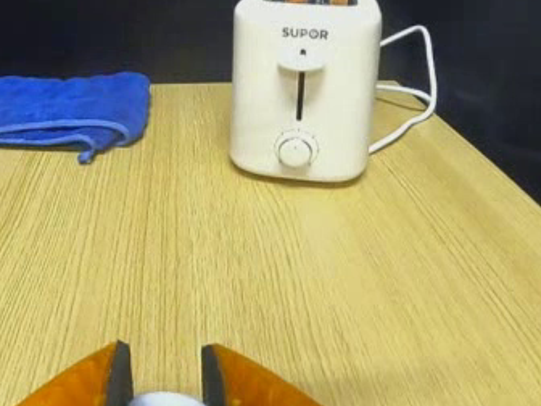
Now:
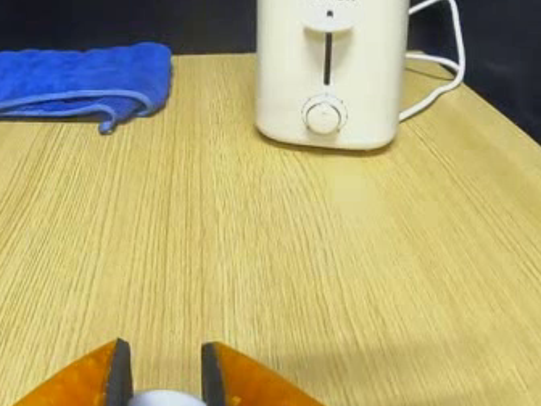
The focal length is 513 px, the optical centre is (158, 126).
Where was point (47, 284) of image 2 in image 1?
[28, 309]
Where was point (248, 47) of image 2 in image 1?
[225, 80]
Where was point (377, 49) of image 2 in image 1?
[348, 85]
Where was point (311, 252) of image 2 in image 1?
[280, 281]
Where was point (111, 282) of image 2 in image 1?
[91, 308]
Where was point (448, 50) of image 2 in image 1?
[421, 81]
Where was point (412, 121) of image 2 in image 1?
[383, 153]
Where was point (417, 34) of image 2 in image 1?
[390, 66]
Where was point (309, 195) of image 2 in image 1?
[280, 225]
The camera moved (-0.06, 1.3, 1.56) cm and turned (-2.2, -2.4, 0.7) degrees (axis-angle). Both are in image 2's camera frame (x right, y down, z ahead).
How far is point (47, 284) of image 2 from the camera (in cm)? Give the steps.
In image 1: (28, 309)
Lens distortion: too large to triangulate
Depth ≈ 29.5 cm
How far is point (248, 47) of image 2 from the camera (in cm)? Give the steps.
In image 1: (225, 80)
Lens distortion: too large to triangulate
Depth ≈ 65.5 cm
